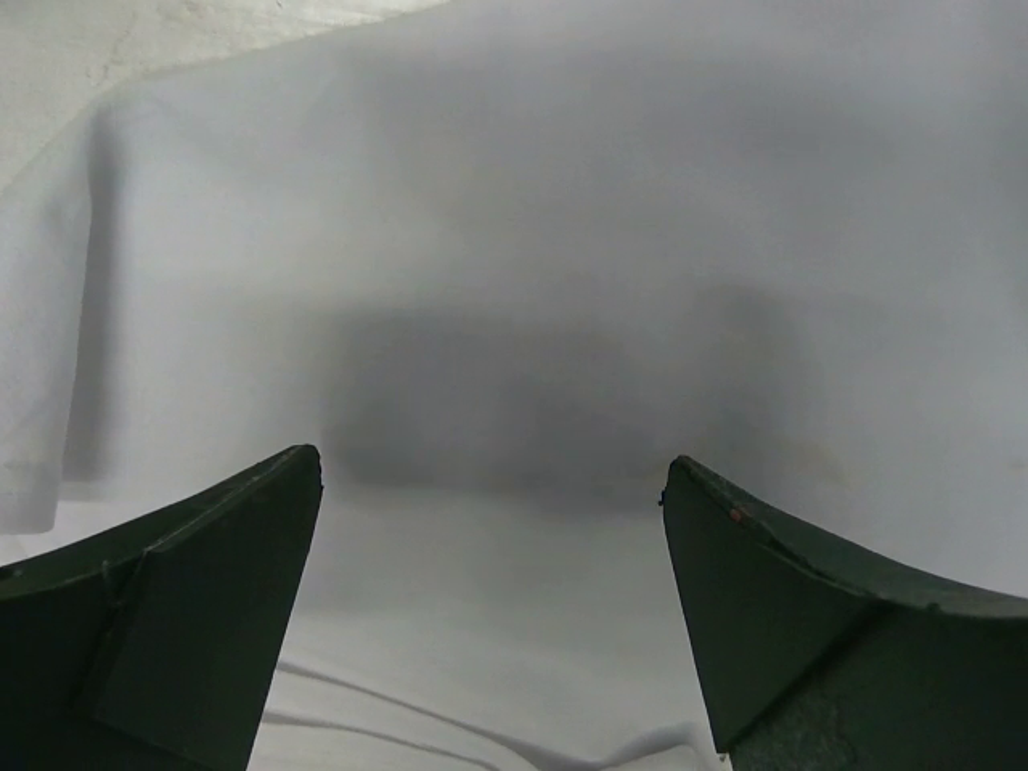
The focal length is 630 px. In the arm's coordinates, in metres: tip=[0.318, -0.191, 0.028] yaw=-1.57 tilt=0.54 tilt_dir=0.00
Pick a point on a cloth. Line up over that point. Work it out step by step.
Cloth: pixel (508, 252)
Where the gripper would land: (492, 443)
Error right in the picture ≈ 0.005 m
Error up in the picture ≈ 0.048 m
Picture right, in the arm's axes = (cos(yaw), sin(yaw)) = (cos(-1.57), sin(-1.57)) = (0.001, -1.000)
Picture up, in the arm's axes = (-sin(yaw), cos(yaw)) = (1.000, 0.001)
Move = error right * picture right + error up * picture up = 0.005 * (0.001, -1.000) + 0.048 * (1.000, 0.001) = (0.048, -0.005) m
Target = tip + move = (0.318, -0.191) + (0.048, -0.005) = (0.366, -0.196) m
Length of the move = sqrt(0.048^2 + (-0.005)^2) = 0.048 m
Lined up before the move (within 0.02 m)? 0.048 >= 0.02, so no
